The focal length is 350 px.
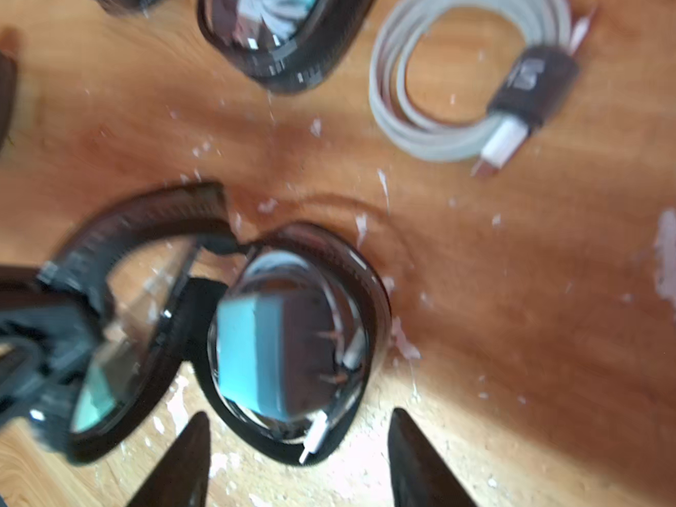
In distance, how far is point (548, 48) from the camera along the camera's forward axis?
0.399 feet

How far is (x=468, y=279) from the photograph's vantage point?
144mm

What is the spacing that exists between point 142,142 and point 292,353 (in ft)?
0.605

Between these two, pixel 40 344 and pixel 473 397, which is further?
pixel 473 397

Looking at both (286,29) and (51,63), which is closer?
(286,29)

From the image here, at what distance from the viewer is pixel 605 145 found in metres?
0.130

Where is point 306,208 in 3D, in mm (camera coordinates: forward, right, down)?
(171, -17, -22)

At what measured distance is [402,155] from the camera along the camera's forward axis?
0.509 feet

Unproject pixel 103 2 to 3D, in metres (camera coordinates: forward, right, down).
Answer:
(0.215, -0.164, -0.163)

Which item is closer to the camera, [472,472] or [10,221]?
[472,472]

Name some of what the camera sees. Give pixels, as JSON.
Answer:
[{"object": "open pouch", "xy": [289, 262]}]

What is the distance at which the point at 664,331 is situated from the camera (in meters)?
0.124

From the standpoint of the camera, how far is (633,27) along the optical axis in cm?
12.8

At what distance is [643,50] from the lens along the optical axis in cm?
12.7

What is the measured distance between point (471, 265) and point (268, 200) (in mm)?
101

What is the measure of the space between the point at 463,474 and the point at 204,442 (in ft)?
0.338

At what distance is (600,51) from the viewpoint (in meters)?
0.132

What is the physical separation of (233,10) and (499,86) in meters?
0.126
